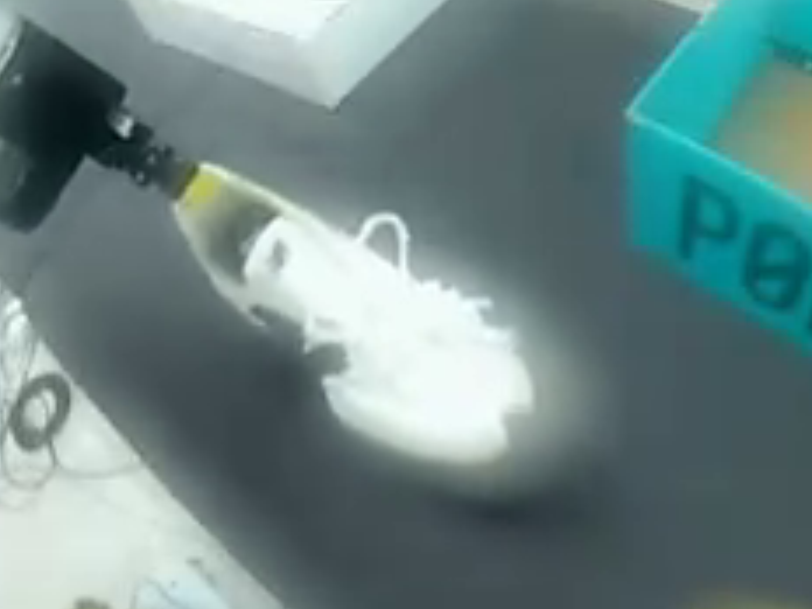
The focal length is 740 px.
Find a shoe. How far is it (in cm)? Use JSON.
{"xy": [425, 376], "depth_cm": 44.8}
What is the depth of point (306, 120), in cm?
75.3
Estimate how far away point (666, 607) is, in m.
0.482
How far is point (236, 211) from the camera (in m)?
0.459
